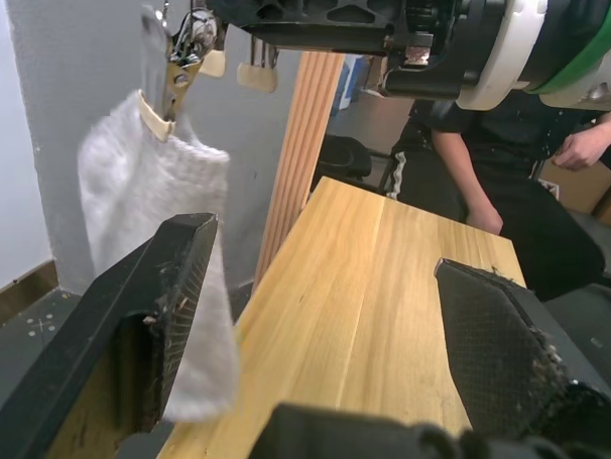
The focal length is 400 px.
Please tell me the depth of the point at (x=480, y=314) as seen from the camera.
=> Depth: 82 mm.
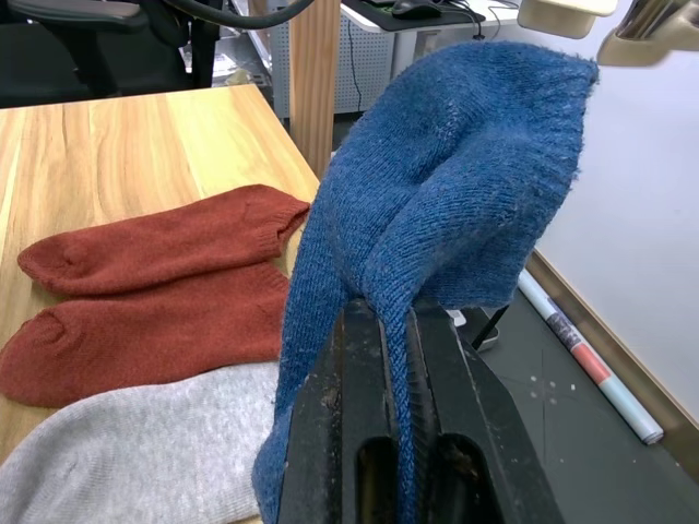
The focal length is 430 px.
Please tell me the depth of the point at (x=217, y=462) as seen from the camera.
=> Depth: 202 mm.
